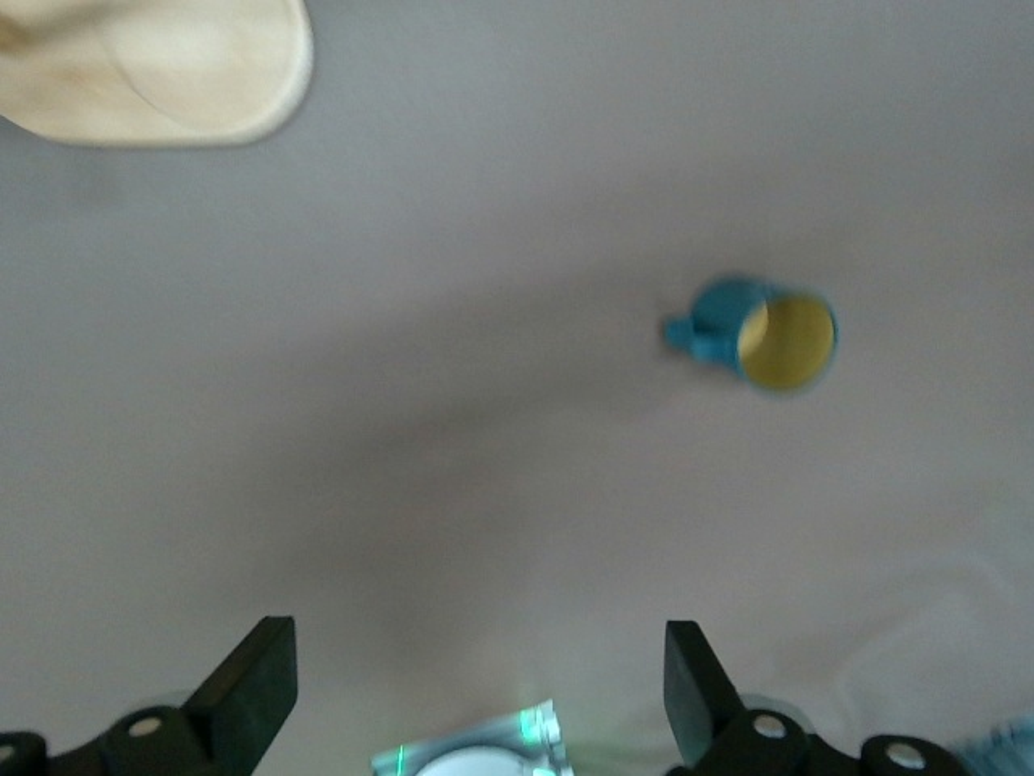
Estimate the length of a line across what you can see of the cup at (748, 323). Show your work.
Real size ≈ 11.4 cm
Endpoints: (696, 300), (831, 360)
Size in the image = √((831 - 696)² + (360 - 300)²) = 148 px
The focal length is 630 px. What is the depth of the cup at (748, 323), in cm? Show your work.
Depth = focal length · real size / size in the image = 630 · 11.4 / 148 = 48.5 cm
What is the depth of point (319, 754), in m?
0.612
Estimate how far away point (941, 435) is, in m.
0.618
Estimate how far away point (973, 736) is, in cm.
76.8
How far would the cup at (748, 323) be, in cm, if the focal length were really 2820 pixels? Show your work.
Depth = focal length · real size / size in the image = 2820 · 11.4 / 148 = 217.2 cm
